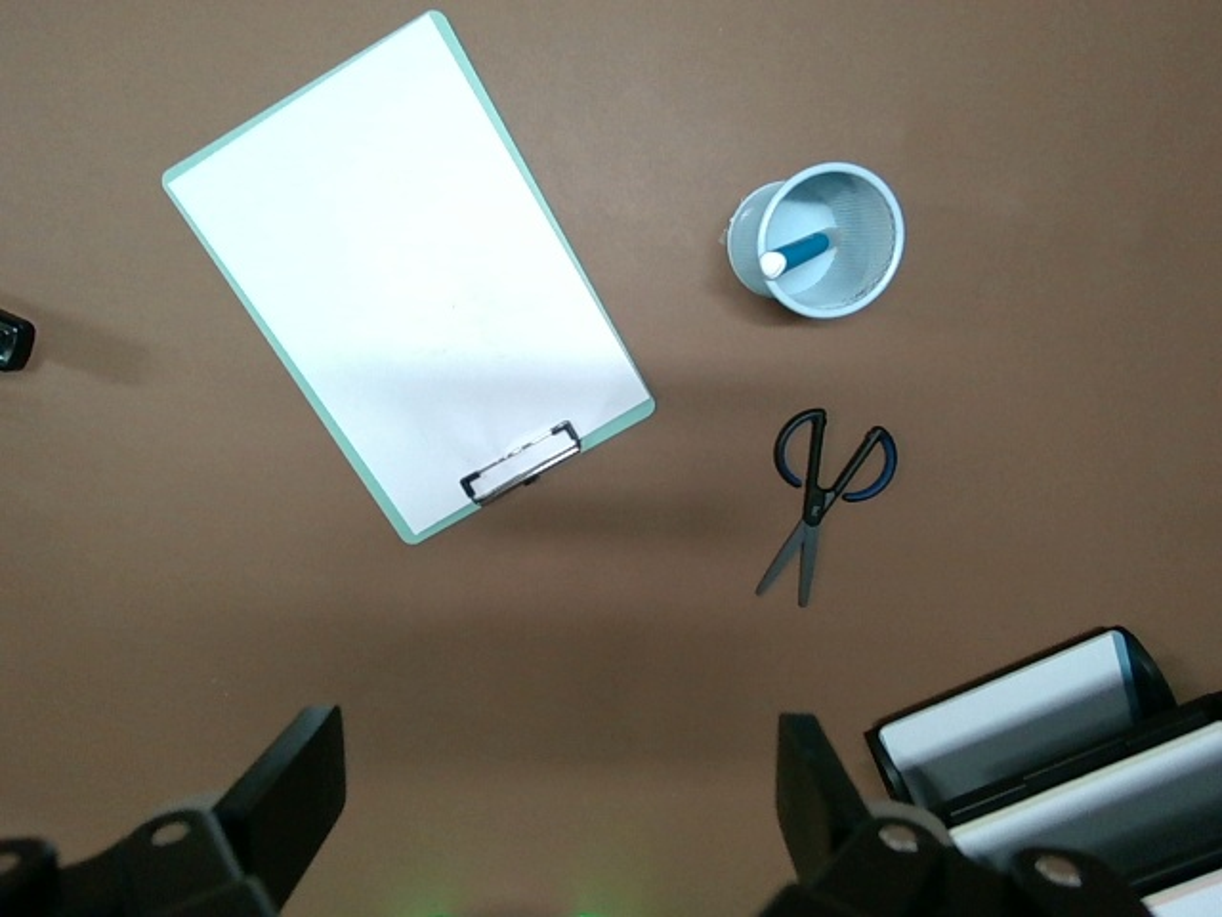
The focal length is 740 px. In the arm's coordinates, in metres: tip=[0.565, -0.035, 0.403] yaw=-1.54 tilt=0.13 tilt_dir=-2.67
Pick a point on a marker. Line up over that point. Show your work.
Marker: at (802, 256)
Where the gripper would land: (564, 417)
Offset right in the picture ≈ 0.169 m
Offset up in the picture ≈ 0.115 m
Picture right, in the arm's axes = (cos(yaw), sin(yaw)) = (cos(-1.54), sin(-1.54)) = (0.031, -1.000)
Picture up, in the arm's axes = (-sin(yaw), cos(yaw)) = (1.000, 0.031)
Move = offset right × picture right + offset up × picture up = 0.169 × (0.031, -1.000) + 0.115 × (1.000, 0.031) = (0.120, -0.165) m
Goal = tip + move = (0.565, -0.035) + (0.120, -0.165) = (0.685, -0.200) m
Distance to move = √(0.120² + (-0.165)²) = 0.204 m
Lined up to begin with (within 0.02 m)? 0.204 ≥ 0.02, so no
